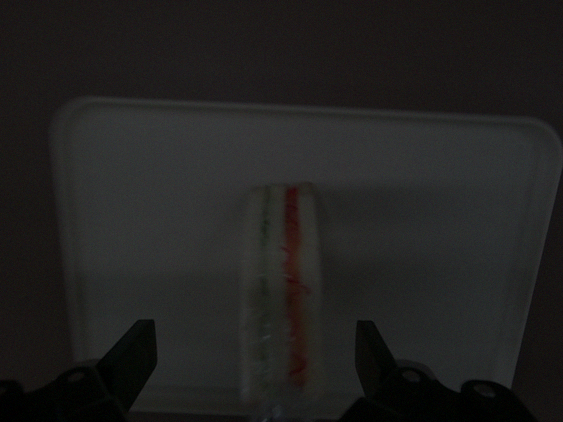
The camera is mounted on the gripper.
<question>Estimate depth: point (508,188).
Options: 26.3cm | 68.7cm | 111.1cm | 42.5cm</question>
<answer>26.3cm</answer>
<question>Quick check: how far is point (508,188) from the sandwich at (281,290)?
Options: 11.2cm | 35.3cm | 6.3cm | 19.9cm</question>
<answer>19.9cm</answer>
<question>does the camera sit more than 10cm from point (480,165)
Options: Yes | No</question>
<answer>Yes</answer>
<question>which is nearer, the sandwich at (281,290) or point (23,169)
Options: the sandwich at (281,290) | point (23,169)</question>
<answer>the sandwich at (281,290)</answer>
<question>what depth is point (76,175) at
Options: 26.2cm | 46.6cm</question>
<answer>26.2cm</answer>
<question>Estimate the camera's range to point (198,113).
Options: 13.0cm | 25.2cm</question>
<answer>25.2cm</answer>
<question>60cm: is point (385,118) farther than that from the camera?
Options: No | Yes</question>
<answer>No</answer>
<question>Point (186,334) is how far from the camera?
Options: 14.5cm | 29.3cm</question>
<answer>29.3cm</answer>
